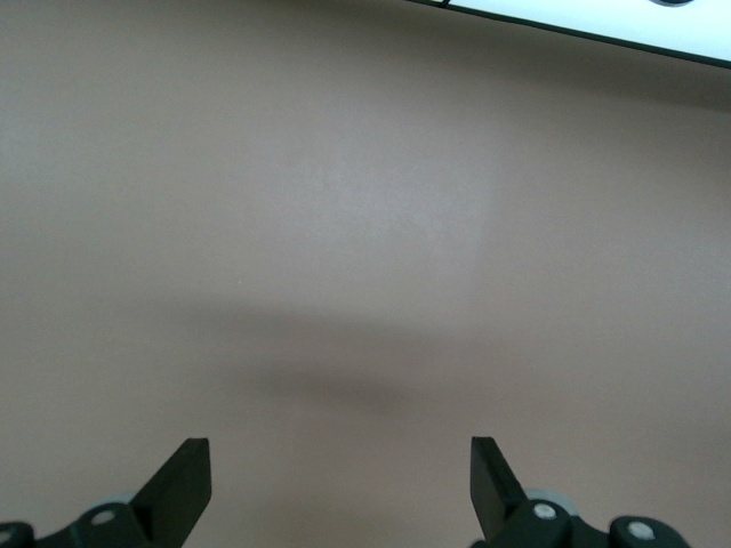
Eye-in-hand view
camera-to-point at [499, 476] distance (m): 0.121
camera-to-point at [431, 407] distance (m): 0.539
camera-to-point at [335, 130] distance (m): 0.510
camera-to-point at [412, 303] distance (m): 0.529
camera-to-point at [221, 424] distance (m): 0.530
camera-to-point at [404, 397] distance (m): 0.537
